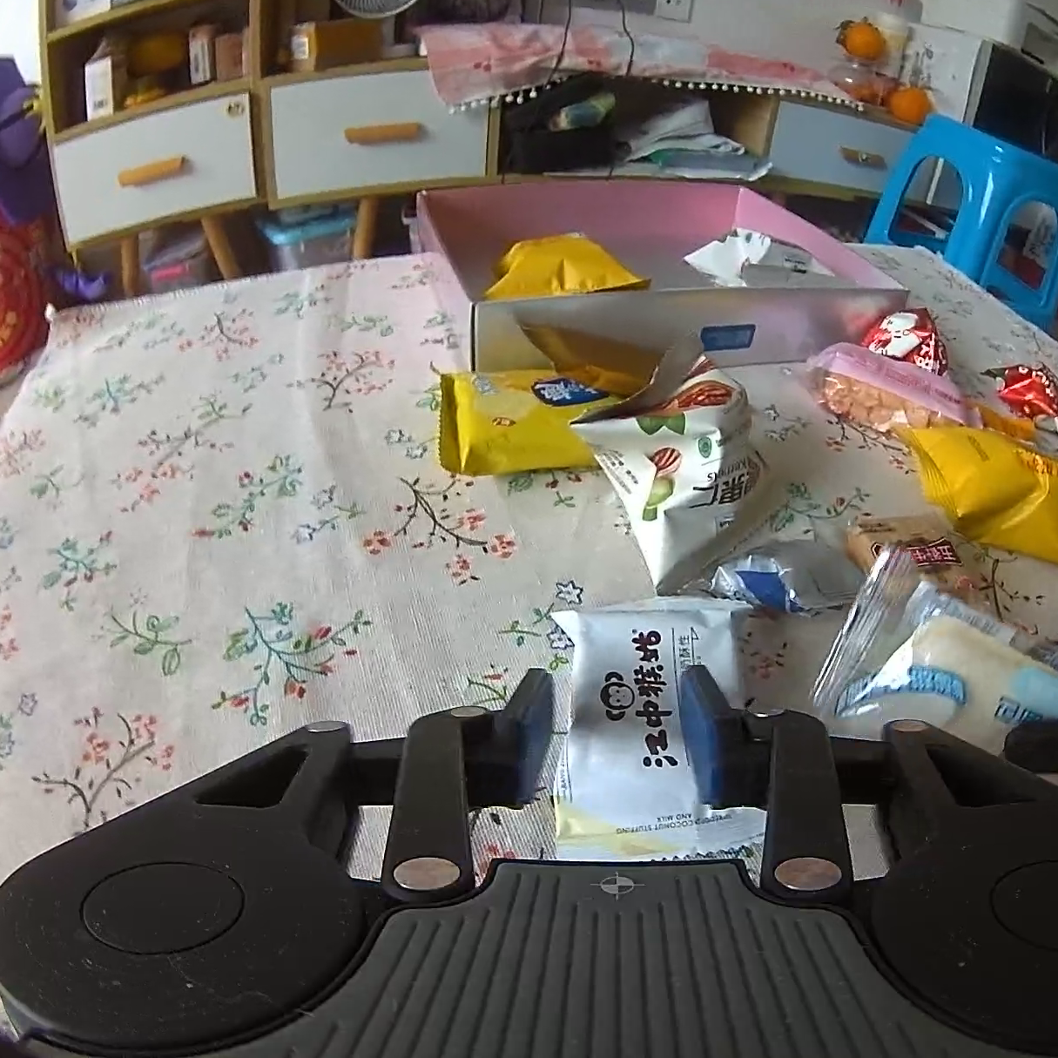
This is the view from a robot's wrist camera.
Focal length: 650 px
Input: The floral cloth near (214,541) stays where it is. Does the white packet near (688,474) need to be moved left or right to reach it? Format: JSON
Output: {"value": "left"}
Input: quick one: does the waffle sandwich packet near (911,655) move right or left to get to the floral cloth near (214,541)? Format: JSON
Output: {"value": "left"}
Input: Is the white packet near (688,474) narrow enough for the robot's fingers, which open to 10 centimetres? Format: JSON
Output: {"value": true}
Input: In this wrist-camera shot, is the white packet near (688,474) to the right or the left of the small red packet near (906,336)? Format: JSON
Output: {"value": "left"}
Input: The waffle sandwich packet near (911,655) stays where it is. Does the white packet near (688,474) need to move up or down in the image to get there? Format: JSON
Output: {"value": "down"}
